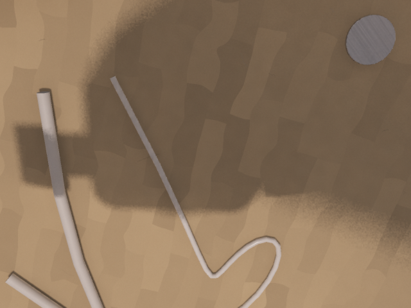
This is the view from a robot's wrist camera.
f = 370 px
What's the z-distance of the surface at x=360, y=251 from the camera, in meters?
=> 0.224 m.
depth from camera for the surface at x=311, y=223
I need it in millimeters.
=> 218 mm.
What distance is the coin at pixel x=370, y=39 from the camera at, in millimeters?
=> 182 mm.
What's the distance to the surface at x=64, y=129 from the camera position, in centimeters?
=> 20.1 cm.
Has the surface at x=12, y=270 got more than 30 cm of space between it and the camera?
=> No.
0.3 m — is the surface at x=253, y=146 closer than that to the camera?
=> Yes.
